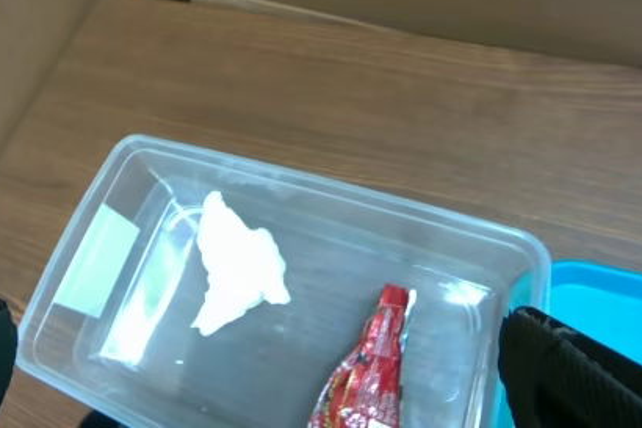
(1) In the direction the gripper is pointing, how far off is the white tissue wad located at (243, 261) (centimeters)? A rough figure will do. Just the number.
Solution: 24
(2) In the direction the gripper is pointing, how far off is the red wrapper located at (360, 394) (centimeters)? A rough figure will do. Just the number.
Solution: 17
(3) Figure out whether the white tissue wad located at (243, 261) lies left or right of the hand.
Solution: left
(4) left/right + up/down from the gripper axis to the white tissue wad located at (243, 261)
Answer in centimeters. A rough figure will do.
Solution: left by 1; down by 18
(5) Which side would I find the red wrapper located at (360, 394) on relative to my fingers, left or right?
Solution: right
